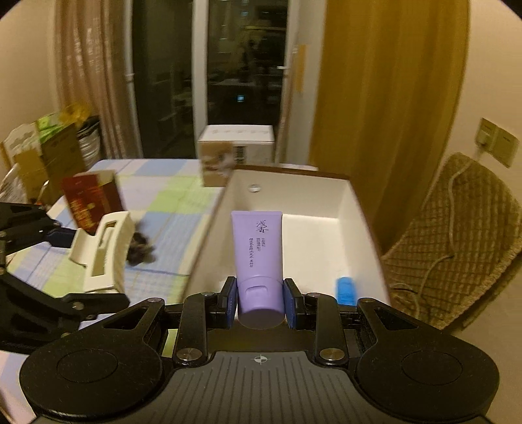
> In image coordinates, must the purple tube move up or down to reach the box near (223, 146)?
up
> Robot gripper fingers open to 1.3 cm: is the purple tube narrow enough to fit between them? (Y/N)
N
> Moving the box near (223, 146) so it sits at the purple tube: farther from the camera, or closer to the camera?
closer
